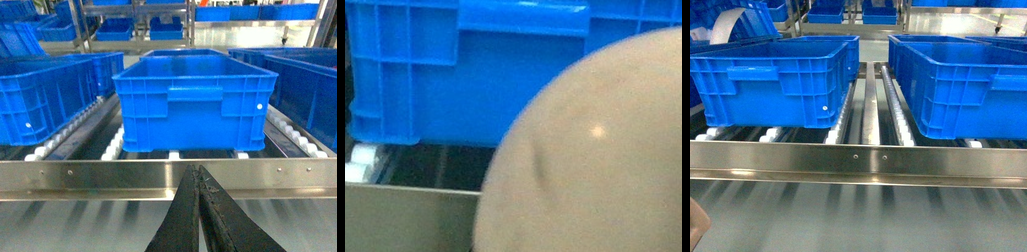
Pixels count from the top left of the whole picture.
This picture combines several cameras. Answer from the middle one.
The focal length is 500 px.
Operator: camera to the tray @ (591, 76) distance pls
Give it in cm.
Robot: 7.9 cm
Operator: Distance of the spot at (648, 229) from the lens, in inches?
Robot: 2.5 in
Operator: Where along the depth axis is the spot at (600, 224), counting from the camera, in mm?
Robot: 67 mm
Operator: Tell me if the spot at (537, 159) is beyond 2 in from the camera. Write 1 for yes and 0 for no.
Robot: 1
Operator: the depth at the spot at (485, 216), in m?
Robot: 0.085 m
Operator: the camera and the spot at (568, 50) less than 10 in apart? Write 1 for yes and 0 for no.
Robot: 0
